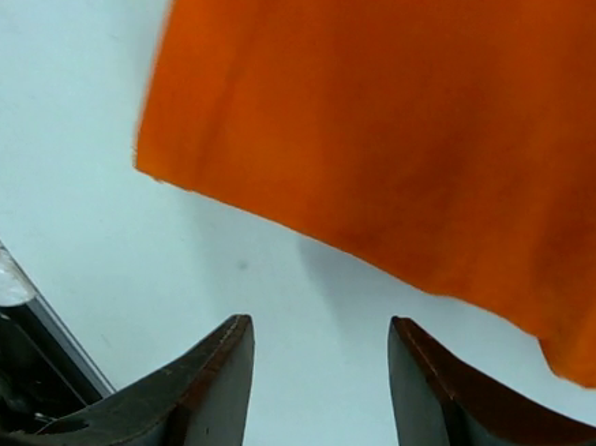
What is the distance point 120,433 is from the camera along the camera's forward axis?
6.8cm

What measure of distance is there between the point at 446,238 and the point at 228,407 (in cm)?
7.9

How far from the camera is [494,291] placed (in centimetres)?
16.5

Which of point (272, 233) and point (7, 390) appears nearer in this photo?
point (272, 233)

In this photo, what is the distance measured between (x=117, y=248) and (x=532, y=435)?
6.34 inches

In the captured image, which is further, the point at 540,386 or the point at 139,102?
the point at 540,386

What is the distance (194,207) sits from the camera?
0.173 m

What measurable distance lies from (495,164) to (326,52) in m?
0.052

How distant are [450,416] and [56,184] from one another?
149mm

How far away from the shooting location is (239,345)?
0.420 ft

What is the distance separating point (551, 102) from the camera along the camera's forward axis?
0.405 feet

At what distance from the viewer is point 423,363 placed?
10.0cm

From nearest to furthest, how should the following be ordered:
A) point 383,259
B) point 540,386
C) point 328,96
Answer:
point 328,96 → point 383,259 → point 540,386

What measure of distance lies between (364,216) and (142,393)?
8.6cm

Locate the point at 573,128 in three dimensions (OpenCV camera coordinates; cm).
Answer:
(6.6, -2.2, 12.6)

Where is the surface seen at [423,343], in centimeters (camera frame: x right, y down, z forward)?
(2.7, 2.6, 11.3)

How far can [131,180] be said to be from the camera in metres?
0.171

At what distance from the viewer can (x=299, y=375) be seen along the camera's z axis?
22.5 centimetres

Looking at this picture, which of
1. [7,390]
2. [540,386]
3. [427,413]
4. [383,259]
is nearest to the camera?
[427,413]

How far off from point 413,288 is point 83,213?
114 mm

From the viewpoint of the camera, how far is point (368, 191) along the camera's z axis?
0.150m

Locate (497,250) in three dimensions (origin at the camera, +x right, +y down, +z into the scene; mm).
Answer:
(58, 8, 154)
